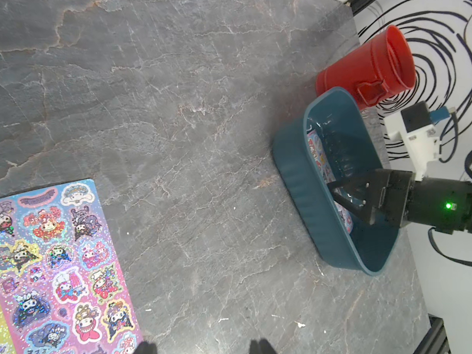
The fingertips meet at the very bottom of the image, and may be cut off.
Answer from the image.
lateral gap from the fingertips to the teal storage box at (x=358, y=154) ... right 10.2 inches
gripper advance to level with the teal storage box ... 14.0 inches
